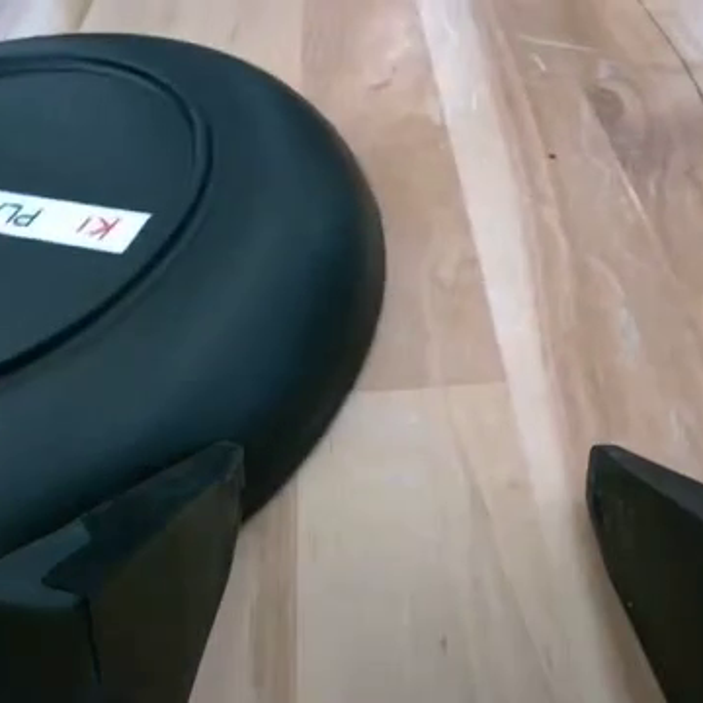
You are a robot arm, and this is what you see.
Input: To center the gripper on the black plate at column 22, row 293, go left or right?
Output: Left
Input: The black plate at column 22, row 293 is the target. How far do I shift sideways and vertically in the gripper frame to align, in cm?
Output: Left 7.1 centimetres and up 2.6 centimetres
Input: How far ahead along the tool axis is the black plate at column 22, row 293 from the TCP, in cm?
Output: About 1.5 centimetres
